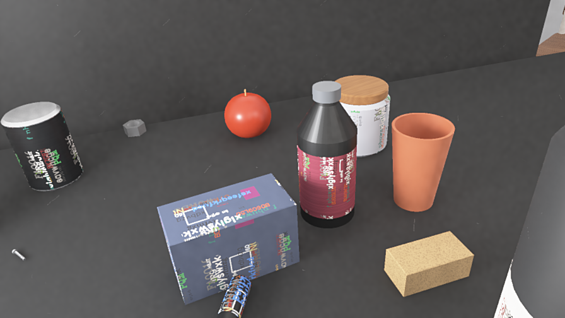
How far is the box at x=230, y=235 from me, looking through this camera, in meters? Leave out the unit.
0.395

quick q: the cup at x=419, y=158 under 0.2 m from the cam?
No

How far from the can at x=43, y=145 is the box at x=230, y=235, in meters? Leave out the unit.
0.332

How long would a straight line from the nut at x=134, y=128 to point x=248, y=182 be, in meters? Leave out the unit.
0.358

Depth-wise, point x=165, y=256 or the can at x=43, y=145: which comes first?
point x=165, y=256

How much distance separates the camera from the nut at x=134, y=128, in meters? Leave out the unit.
0.721

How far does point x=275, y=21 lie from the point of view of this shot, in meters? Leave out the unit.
0.894

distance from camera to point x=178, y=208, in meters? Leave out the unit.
0.416

